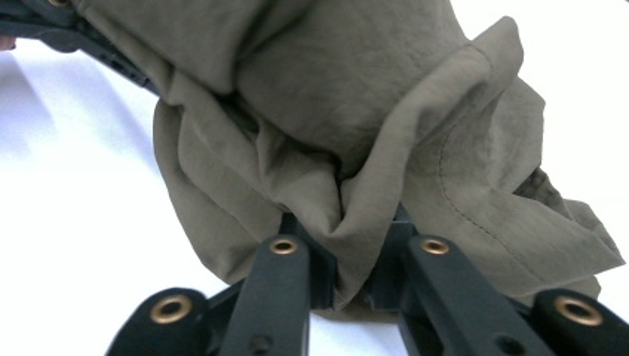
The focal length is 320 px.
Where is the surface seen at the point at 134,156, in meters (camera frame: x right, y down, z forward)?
(-0.096, -0.011, 0.172)

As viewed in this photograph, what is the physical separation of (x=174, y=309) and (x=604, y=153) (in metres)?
0.253

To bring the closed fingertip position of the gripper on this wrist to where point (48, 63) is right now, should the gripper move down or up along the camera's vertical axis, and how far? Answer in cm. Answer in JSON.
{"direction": "up", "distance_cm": 7.8}

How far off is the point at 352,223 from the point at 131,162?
0.467 ft

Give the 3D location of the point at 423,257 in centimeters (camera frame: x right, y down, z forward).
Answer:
(2.4, 1.7, 6.9)

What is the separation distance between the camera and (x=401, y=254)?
77 millimetres

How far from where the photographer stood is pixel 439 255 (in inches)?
2.75

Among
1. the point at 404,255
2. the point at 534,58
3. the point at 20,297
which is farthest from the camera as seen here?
the point at 534,58

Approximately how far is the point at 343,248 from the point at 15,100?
217 mm

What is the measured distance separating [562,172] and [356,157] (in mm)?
167

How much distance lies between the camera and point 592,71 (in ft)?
0.782

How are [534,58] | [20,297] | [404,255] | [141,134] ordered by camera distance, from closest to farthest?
1. [404,255]
2. [20,297]
3. [141,134]
4. [534,58]

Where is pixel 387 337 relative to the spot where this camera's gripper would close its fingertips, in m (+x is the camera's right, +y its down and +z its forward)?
(0.021, 0.058, 0.017)

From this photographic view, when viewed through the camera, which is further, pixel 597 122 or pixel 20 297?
pixel 597 122

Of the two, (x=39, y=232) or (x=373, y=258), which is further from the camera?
(x=39, y=232)

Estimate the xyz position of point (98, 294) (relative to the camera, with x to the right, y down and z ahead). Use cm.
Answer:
(-9.2, 5.0, 13.7)

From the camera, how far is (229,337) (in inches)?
1.92

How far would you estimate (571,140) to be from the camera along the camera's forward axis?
0.666ft

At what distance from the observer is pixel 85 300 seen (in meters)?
0.135

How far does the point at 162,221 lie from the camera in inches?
6.10

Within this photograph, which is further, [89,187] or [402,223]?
[89,187]

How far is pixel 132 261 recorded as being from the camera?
0.474ft

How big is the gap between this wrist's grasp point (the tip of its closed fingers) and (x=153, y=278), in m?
0.093

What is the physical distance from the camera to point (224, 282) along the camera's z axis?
130mm

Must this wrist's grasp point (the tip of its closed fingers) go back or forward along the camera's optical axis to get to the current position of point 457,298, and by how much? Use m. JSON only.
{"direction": "back", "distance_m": 0.056}

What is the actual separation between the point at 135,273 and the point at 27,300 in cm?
4.2

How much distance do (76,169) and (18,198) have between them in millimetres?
27
